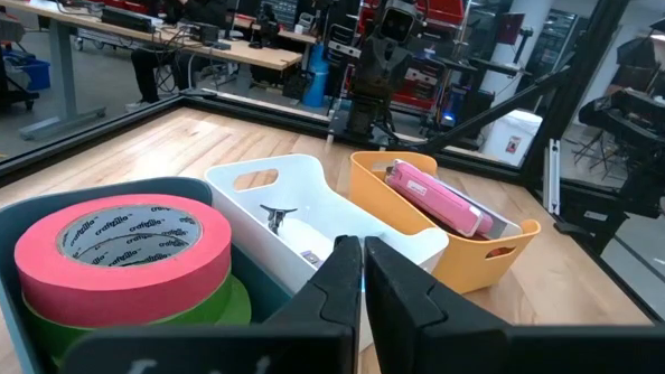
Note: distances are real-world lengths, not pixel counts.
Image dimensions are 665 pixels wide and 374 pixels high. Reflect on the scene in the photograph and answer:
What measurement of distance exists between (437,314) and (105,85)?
13.979ft

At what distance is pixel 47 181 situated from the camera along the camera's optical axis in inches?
15.84

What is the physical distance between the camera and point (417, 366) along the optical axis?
0.206 ft

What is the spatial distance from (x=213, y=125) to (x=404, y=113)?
159.89 inches

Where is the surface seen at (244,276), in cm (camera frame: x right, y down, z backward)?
(-7.0, 7.1, -28.6)

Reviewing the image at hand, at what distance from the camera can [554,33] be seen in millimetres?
4030

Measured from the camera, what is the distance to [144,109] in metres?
0.640

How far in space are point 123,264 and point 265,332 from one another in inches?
11.08

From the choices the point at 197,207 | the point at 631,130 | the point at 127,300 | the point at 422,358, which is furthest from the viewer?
the point at 631,130

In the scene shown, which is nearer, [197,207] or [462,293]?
[197,207]

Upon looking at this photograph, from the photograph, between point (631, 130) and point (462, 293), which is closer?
point (462, 293)

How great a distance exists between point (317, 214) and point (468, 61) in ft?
13.726

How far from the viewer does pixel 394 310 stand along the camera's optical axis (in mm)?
75

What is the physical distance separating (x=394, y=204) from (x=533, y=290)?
0.642 feet

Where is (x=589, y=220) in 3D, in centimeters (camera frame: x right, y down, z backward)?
(53.5, 6.9, -74.8)

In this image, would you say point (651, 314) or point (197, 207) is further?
point (651, 314)

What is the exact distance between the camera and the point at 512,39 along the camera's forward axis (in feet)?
12.649

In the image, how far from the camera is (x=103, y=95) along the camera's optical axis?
3268 millimetres

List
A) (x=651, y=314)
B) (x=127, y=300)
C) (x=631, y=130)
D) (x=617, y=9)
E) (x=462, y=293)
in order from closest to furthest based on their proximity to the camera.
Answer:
(x=127, y=300), (x=462, y=293), (x=651, y=314), (x=617, y=9), (x=631, y=130)

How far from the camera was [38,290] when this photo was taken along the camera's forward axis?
180 mm

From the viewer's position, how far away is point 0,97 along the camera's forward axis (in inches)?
97.62

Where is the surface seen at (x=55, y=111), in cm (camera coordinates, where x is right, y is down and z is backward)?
(-211.7, -57.7, -273.8)

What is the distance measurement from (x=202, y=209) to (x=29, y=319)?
115 mm
